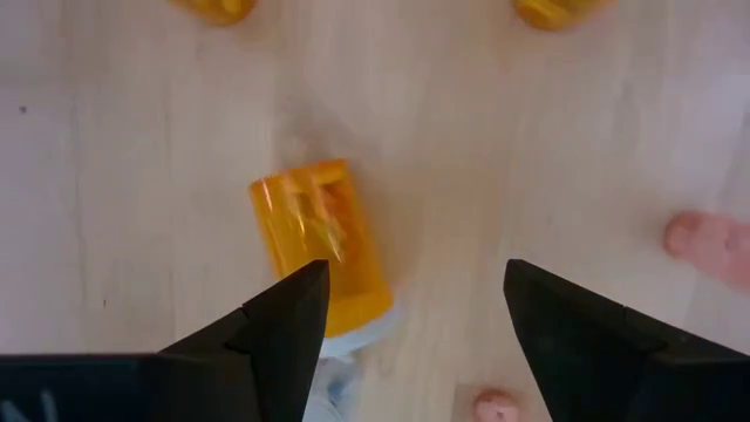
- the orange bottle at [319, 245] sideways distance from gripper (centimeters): left: 3.1
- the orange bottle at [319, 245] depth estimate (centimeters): 13.6
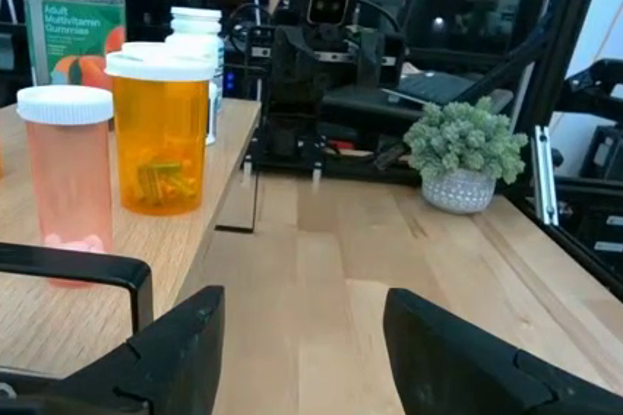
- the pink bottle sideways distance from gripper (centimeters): left: 7.1
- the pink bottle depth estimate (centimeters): 14.7
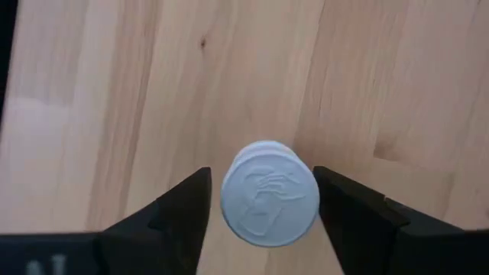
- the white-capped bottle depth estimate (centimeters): 8.4
